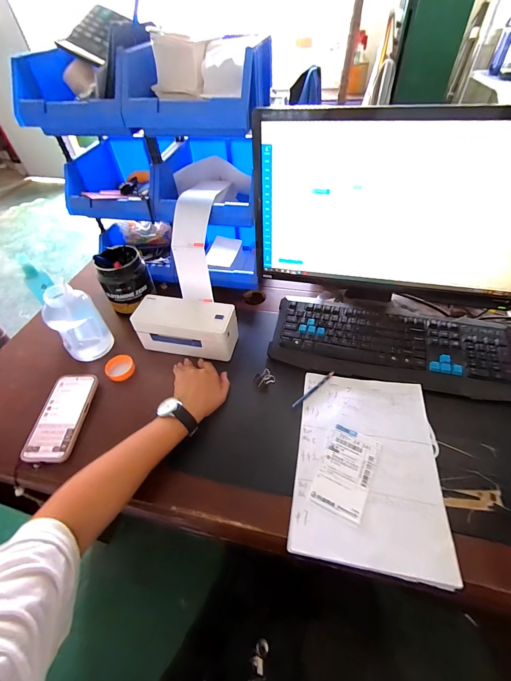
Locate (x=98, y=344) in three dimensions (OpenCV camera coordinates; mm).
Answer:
(-343, 9, 650)

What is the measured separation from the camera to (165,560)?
3.733ft

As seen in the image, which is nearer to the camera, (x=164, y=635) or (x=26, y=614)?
(x=26, y=614)

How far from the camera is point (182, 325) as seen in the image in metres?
0.613

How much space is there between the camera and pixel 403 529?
1.341 ft

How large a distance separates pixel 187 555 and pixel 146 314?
102.9cm

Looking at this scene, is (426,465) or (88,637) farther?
(88,637)

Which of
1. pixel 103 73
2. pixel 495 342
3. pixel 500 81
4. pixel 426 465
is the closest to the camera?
pixel 426 465

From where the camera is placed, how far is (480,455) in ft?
1.585

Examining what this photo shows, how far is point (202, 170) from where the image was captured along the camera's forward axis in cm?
74.0

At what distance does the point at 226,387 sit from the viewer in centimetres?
57.2

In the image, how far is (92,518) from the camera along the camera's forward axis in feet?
1.287

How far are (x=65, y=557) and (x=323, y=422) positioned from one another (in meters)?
0.400

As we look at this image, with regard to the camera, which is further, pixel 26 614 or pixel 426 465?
pixel 426 465

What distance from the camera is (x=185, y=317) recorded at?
24.12 inches

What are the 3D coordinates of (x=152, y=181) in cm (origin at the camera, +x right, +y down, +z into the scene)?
(-21.9, -33.9, 63.5)

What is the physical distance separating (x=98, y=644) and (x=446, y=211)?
1614 millimetres

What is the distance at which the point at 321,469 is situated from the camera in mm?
470

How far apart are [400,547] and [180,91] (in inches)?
32.23

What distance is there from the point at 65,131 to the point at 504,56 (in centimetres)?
263.7

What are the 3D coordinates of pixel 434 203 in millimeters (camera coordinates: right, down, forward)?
(335, -255, 556)

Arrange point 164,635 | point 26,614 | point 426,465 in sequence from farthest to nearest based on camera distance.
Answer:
point 164,635 > point 426,465 > point 26,614

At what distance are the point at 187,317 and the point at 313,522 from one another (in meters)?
0.421
